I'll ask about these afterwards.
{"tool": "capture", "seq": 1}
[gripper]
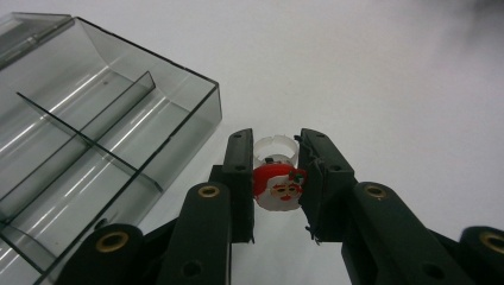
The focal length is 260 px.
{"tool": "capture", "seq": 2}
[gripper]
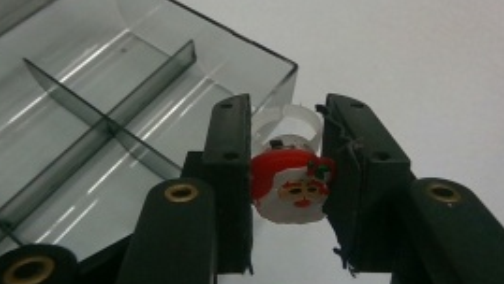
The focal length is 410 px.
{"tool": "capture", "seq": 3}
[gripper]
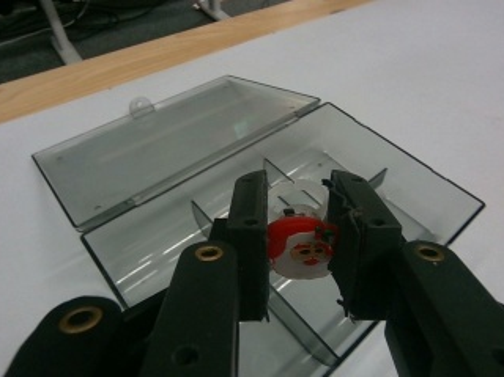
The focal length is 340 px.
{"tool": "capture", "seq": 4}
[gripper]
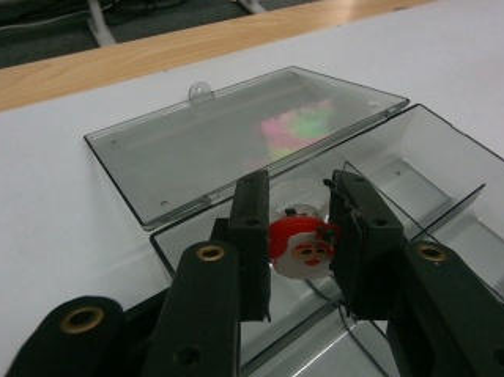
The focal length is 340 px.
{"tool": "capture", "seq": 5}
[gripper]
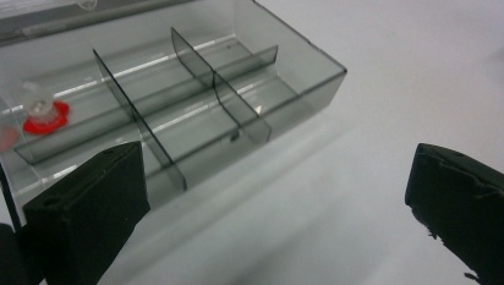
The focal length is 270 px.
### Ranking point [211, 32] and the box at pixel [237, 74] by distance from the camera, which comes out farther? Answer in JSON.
{"estimate": "point [211, 32]"}

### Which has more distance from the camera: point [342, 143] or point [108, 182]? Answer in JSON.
{"estimate": "point [342, 143]"}

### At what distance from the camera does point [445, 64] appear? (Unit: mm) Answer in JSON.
{"estimate_mm": 277}

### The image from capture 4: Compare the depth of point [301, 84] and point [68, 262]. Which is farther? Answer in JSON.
{"estimate": "point [301, 84]"}

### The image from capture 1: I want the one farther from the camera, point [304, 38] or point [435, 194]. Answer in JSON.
{"estimate": "point [304, 38]"}

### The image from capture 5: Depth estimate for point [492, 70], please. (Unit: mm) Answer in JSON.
{"estimate_mm": 282}

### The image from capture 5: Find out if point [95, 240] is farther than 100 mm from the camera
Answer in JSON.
{"estimate": false}

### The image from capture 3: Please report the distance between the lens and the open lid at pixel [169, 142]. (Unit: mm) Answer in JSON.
{"estimate_mm": 276}

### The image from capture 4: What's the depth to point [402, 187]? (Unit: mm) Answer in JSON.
{"estimate_mm": 225}

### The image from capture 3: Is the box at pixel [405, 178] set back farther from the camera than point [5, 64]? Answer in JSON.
{"estimate": false}

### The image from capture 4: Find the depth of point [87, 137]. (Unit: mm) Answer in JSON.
{"estimate_mm": 240}

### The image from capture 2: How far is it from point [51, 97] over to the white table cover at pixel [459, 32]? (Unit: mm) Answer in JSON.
{"estimate_mm": 245}

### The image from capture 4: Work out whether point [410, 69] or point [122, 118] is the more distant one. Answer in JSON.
{"estimate": "point [410, 69]"}

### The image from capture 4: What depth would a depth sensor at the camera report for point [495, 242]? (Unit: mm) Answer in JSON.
{"estimate_mm": 200}

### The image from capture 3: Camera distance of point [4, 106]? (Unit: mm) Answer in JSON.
{"estimate_mm": 331}

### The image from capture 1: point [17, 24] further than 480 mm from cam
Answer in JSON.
{"estimate": false}

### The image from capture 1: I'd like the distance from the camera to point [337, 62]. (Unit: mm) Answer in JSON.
{"estimate_mm": 223}

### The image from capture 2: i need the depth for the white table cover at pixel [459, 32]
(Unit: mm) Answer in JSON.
{"estimate_mm": 251}

